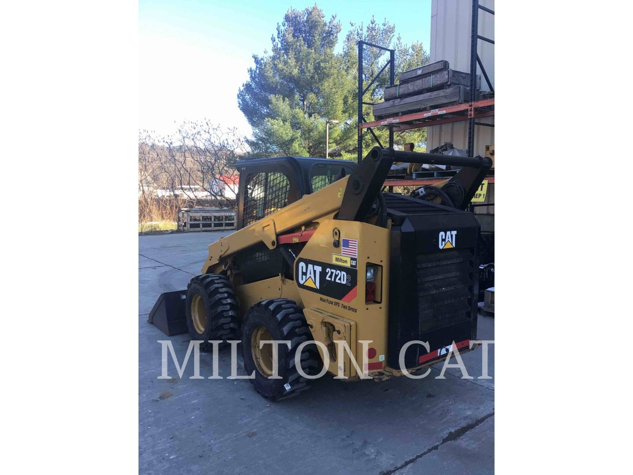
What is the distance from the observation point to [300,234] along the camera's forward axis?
3629 millimetres

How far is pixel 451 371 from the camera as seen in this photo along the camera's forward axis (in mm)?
4121

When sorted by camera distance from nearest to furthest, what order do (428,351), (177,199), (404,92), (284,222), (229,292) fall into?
(428,351) → (284,222) → (229,292) → (404,92) → (177,199)

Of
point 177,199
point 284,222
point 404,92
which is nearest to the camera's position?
point 284,222

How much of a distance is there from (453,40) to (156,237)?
10.9 meters

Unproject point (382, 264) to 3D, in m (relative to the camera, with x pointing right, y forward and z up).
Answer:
(0.45, 3.00, -0.19)

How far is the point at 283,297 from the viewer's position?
13.1 feet

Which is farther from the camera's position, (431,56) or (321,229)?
(431,56)

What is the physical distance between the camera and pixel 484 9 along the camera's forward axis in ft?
24.6

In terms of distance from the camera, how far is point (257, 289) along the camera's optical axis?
4.46 meters

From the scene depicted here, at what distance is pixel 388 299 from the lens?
3.04 m

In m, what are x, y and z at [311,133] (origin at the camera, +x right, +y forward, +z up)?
(-0.23, 20.12, 4.74)

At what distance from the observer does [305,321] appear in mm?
3449

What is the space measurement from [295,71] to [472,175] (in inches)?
725

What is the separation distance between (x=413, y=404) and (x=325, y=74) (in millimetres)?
19234

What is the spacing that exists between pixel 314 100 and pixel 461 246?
738 inches

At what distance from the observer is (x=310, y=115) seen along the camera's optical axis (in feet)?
69.9

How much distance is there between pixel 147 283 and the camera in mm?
7859

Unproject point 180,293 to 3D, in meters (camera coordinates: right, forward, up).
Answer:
(-1.62, 5.27, -0.67)

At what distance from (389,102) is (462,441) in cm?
696

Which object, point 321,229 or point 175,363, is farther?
point 175,363

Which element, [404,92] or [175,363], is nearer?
[175,363]

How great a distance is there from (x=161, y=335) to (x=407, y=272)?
3315mm
